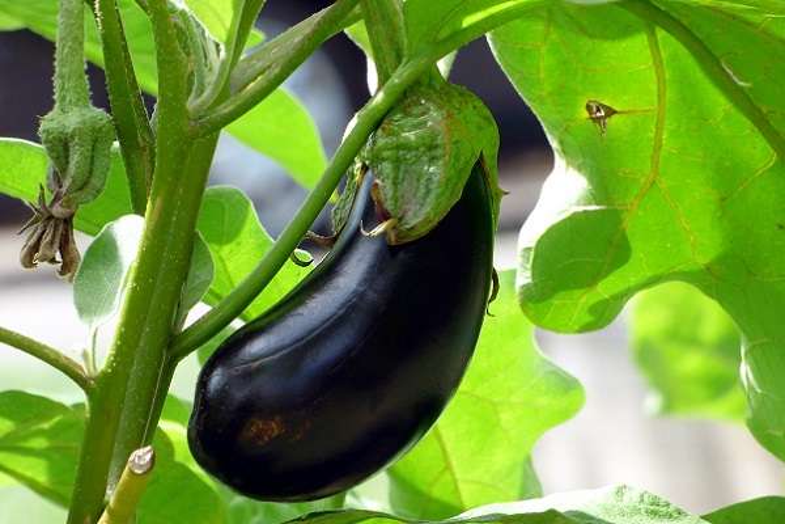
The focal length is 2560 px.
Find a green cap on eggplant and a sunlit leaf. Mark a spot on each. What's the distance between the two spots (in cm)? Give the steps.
Green cap on eggplant: pixel (427, 159), depth ≈ 98.0 cm
Sunlit leaf: pixel (106, 270), depth ≈ 97.7 cm
Offset in the image plane ≈ 13.0 cm
Depth offset = 98.0 − 97.7 = 0.3 cm
Distance = √(offset in the image plane² + depth offset²) = √(13.0² + 0.3²) = 13.0 cm
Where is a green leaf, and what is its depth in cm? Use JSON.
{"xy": [488, 423], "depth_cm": 126.0}
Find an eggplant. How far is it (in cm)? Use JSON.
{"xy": [348, 358], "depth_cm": 94.8}
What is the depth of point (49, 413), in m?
1.125
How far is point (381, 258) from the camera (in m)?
0.964
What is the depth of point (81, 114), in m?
0.963
